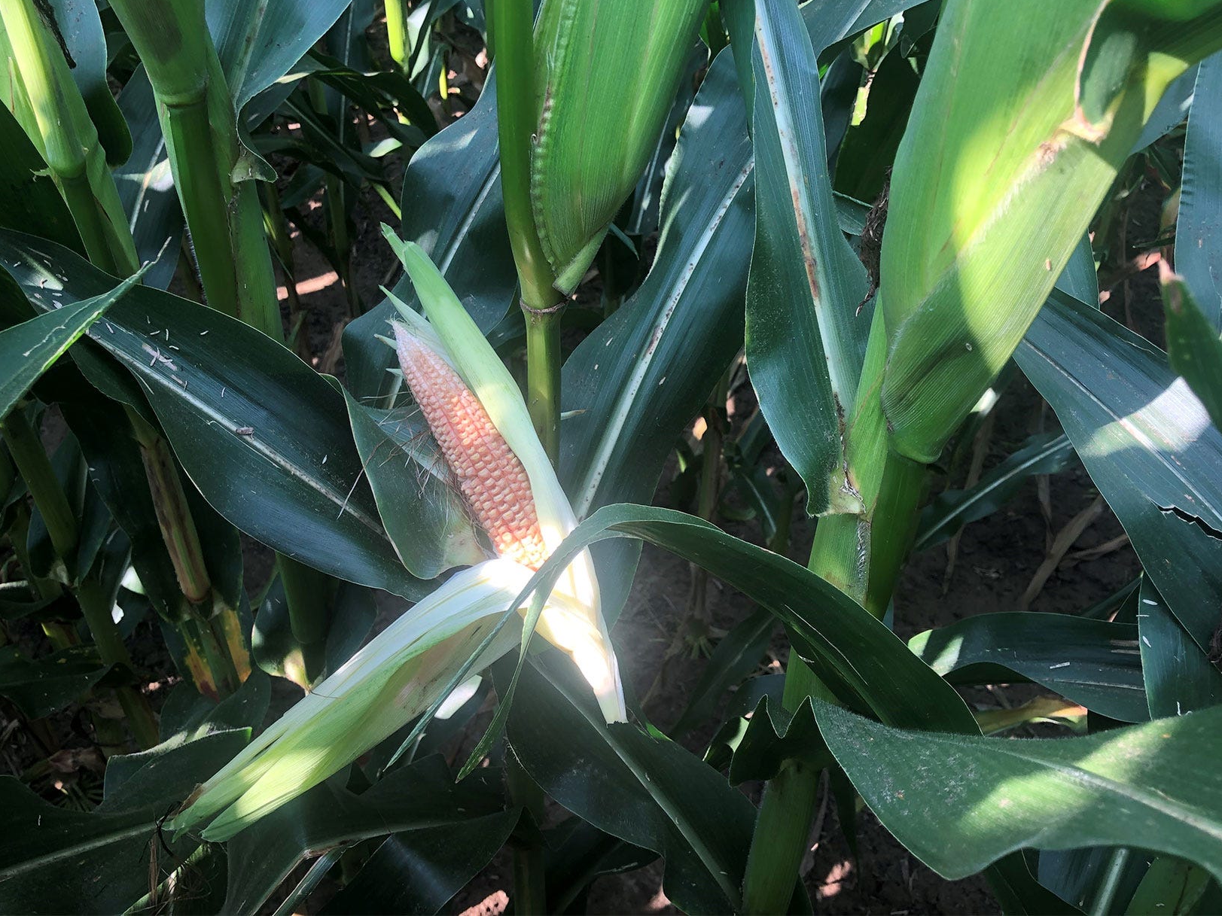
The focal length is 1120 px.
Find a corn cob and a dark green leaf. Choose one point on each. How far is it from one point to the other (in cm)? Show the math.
Corn cob: pixel (474, 451), depth ~ 62.3 cm
Dark green leaf: pixel (794, 228), depth ~ 63.0 cm
Offset across the image ~ 21.8 cm
Depth offset = 63.0 - 62.3 = 0.7 cm
Total distance = sqrt(offset across the image**2 + depth offset**2) = sqrt(21.8**2 + 0.7**2) = 21.8 cm
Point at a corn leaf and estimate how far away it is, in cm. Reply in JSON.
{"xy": [659, 327], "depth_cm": 74.4}
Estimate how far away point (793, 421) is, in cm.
58.1
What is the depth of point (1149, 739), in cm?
44.3
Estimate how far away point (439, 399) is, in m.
0.626
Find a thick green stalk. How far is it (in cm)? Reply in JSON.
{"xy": [518, 156], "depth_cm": 57.8}
